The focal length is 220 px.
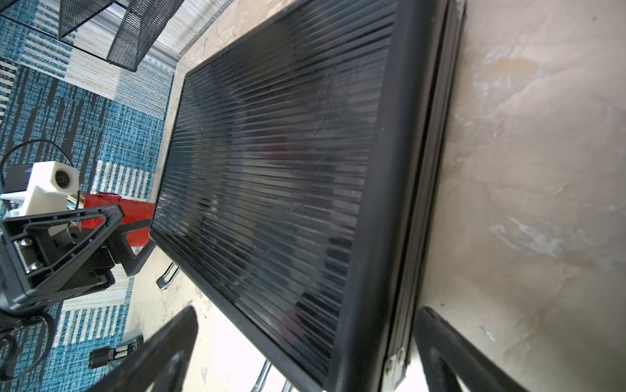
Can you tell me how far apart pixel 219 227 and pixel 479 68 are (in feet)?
0.666

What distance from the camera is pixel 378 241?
0.308 ft

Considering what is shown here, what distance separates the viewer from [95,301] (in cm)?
52.3

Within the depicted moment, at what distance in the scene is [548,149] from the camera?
0.357 feet

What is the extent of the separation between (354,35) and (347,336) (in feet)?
0.464

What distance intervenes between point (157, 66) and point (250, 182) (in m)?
0.665

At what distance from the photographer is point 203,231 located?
0.200 meters

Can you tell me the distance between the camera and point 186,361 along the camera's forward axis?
88 millimetres

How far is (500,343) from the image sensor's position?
11.1cm

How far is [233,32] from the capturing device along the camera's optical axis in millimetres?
371

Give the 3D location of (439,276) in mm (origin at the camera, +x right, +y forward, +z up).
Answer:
(73, 131, -43)

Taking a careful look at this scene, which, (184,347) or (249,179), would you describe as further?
(249,179)

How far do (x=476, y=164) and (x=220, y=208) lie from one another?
181mm

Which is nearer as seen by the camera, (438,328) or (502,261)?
(438,328)

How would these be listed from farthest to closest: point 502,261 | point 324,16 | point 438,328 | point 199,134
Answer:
point 199,134 > point 324,16 > point 502,261 > point 438,328

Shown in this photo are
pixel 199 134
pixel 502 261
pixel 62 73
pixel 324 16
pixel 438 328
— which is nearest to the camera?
pixel 438 328

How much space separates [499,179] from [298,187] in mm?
107

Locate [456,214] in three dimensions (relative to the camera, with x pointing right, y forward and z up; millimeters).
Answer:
(81, 129, -10)

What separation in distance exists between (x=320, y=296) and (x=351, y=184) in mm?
52

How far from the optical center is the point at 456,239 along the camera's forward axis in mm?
127

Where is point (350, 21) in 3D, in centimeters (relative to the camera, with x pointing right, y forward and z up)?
(2.1, 13.0, 9.4)

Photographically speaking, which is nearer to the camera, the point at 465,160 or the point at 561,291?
the point at 561,291

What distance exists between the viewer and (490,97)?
12.7 centimetres
